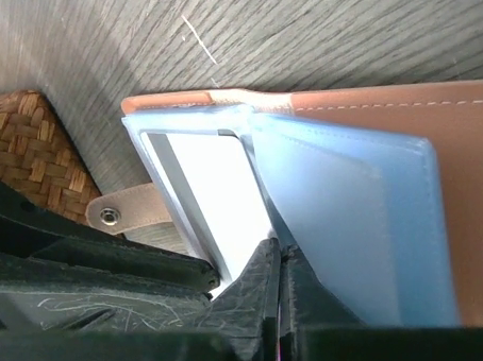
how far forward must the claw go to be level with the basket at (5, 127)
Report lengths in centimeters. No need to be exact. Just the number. 11
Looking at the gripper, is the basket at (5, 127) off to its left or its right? left
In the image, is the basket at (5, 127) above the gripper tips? yes
